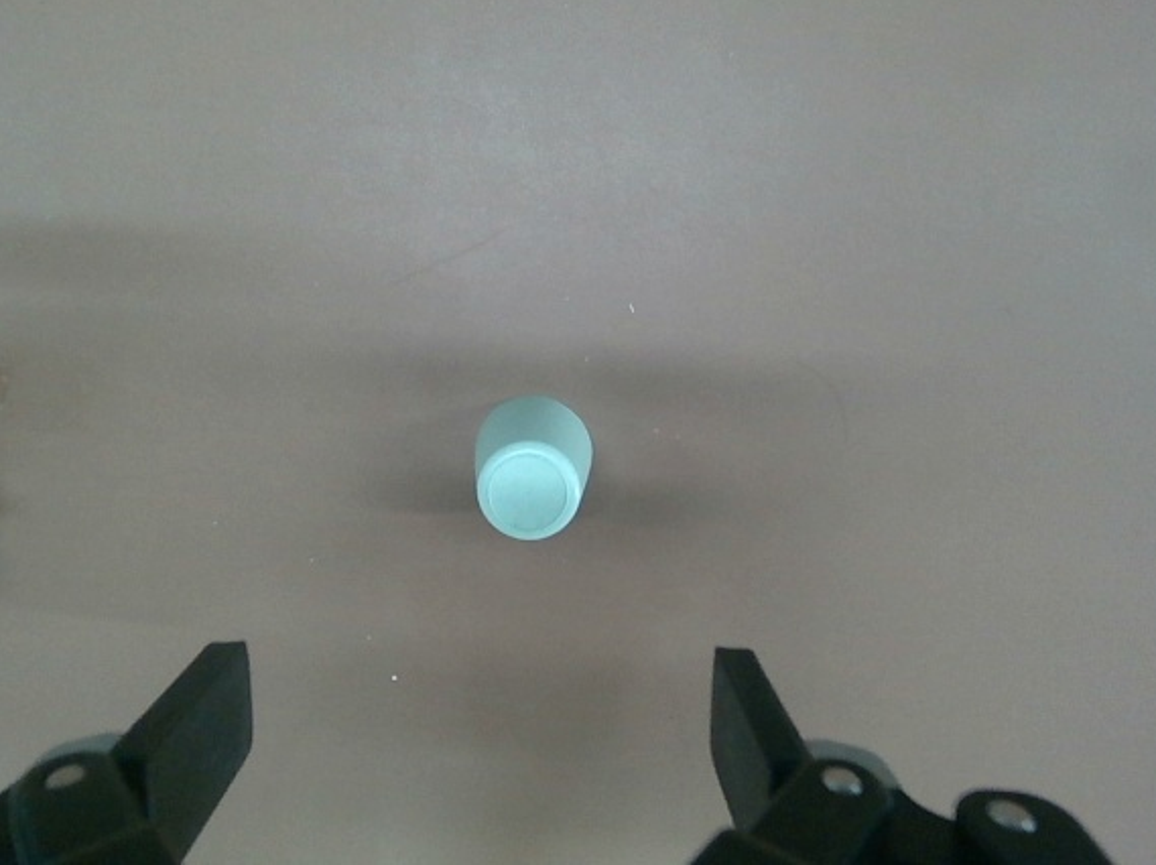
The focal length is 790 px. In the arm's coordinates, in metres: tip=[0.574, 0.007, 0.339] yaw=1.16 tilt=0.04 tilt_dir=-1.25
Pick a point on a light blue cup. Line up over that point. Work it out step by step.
Light blue cup: pixel (533, 449)
Where the gripper would land: (534, 401)
Gap right in the picture ≈ 0.001 m
Gap up in the picture ≈ -0.015 m
Picture right, in the arm's axes = (cos(yaw), sin(yaw)) = (cos(1.16), sin(1.16)) = (0.399, 0.917)
Picture up, in the arm's axes = (-sin(yaw), cos(yaw)) = (-0.917, 0.399)
Move = gap right × picture right + gap up × picture up = 0.001 × (0.399, 0.917) + (-0.015) × (-0.917, 0.399) = (0.014, -0.005) m
Target = tip + move = (0.574, 0.007) + (0.014, -0.005) = (0.588, 0.002) m
Length of the move = √(0.014² + (-0.005)²) = 0.015 m
Lined up before moving (within 0.02 m)? 0.015 < 0.02, so yes
